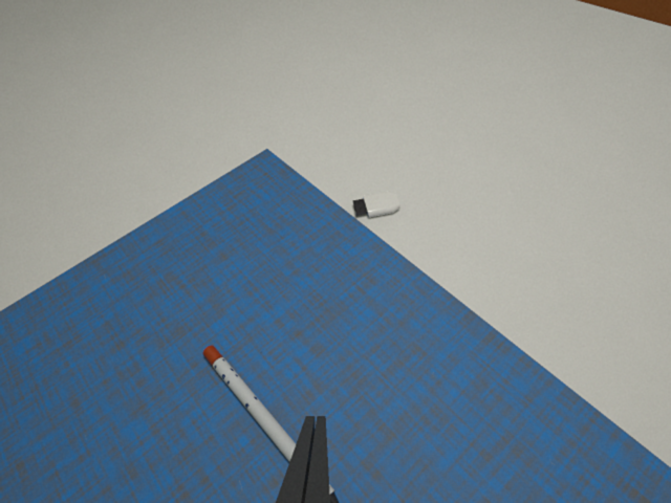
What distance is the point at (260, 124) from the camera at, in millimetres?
419

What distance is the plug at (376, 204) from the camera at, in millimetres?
334

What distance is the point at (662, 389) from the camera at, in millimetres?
244

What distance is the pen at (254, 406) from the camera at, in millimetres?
248

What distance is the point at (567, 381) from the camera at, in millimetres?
251

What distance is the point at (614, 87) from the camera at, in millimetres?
405

